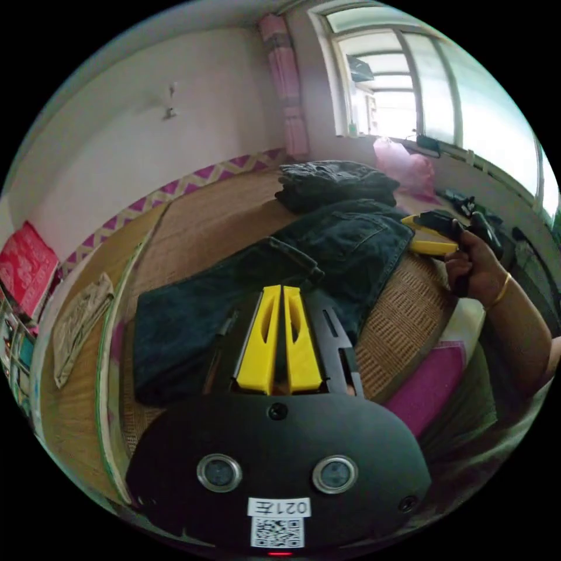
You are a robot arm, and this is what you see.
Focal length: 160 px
1. Tell me how far into the scene the woven mat at (403,315) sits, measured from the camera. In centimeters, please. Tell me briefly.
Relative to the camera, the woven mat at (403,315) sits at a depth of 25.1 cm.
2. In three-dimensional space, how far apart are the point at (205,282) and the woven mat at (403,315)? In centimeters, please. Tell me briefly.
distance from the point at (205,282) to the woven mat at (403,315) is roughly 40.3 cm
3. distance camera the pink bag at (403,160)
In centimeters, please. Tell me briefly.
In camera coordinates, the pink bag at (403,160) has a depth of 63.4 cm.
4. Would the point at (423,328) be farther from the viewpoint than the point at (322,263)? Answer yes or no.
No
